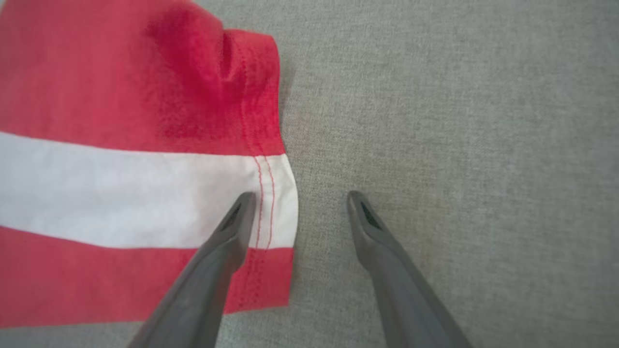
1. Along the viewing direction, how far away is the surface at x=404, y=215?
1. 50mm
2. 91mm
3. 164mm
2
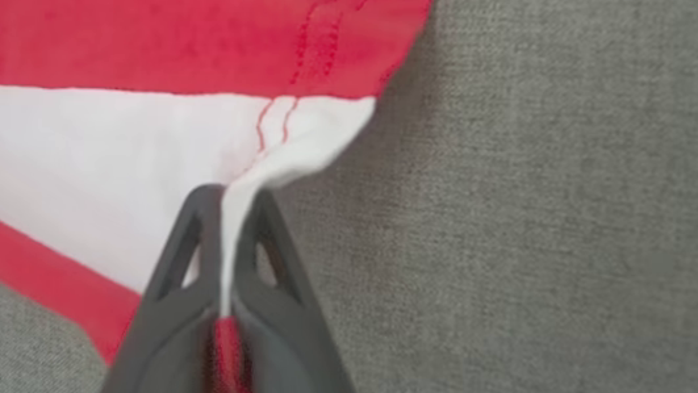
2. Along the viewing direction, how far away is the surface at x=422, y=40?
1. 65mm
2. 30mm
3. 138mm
3
